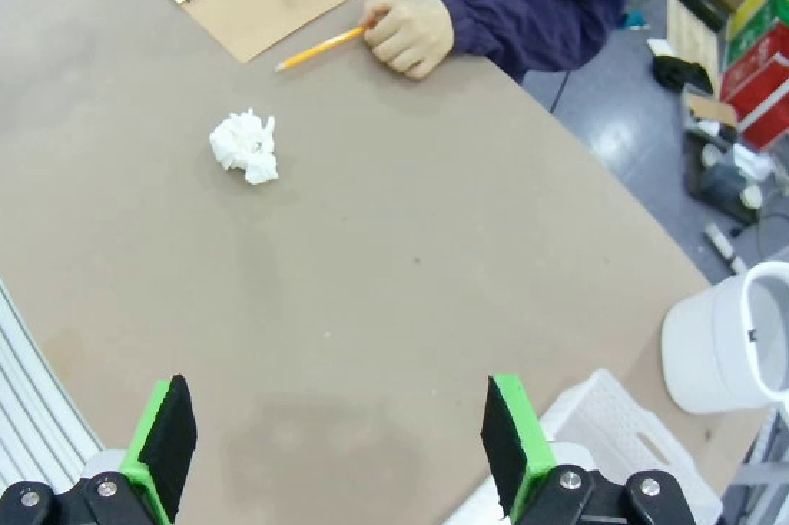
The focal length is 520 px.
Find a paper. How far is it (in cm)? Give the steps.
Pixel: (242, 145)
Edges: (213, 148), (274, 145)
Size in the image = sqrt((274 - 213)**2 + (148 - 145)**2) = 61 px
True size ~ 6.3 cm
Distance = focal length * true size / size in the image = 520 * 6.3 / 61 = 53.7 cm
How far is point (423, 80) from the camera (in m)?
0.58
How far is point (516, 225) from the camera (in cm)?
52.3
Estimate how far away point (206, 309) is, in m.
0.47
